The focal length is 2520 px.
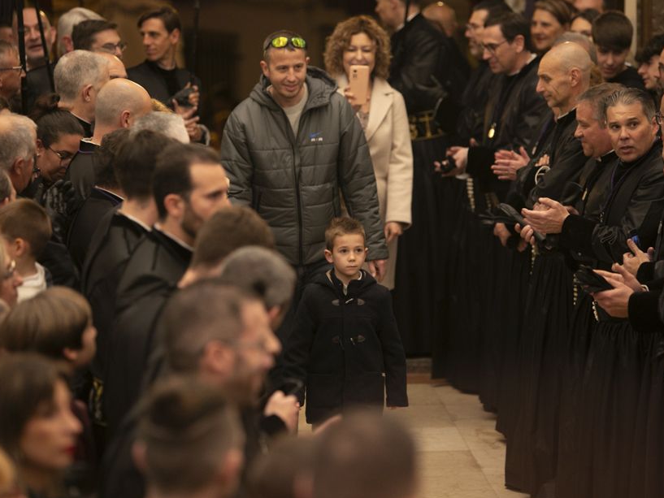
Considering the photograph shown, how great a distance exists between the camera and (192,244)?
298 inches

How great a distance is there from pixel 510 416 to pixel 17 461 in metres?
7.82

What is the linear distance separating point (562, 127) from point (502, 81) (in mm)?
2906

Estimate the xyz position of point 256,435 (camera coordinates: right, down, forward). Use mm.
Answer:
(-178, 439, 5936)

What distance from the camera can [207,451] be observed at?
505cm

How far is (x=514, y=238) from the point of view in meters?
13.5

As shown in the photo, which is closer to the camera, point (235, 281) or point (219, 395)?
point (219, 395)

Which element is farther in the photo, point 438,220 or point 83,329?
point 438,220

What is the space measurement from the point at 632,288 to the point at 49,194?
243cm

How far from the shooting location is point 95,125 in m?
10.9

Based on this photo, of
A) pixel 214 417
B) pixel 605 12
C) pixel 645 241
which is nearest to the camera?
pixel 214 417

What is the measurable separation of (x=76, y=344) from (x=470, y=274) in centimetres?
918

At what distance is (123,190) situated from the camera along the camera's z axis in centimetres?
842

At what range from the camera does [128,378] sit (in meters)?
6.83

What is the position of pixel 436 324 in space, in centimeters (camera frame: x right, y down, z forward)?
(69, 50, 1665)

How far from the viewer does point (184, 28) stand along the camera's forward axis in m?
21.3

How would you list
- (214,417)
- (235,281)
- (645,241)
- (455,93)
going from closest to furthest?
(214,417) < (235,281) < (645,241) < (455,93)

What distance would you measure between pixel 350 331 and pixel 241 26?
35.0 feet

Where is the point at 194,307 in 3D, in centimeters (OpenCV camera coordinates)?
(-31, 13, 573)

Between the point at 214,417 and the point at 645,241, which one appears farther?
the point at 645,241

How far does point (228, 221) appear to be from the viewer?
6.81 m

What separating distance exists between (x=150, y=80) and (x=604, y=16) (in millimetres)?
3030

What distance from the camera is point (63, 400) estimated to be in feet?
18.8
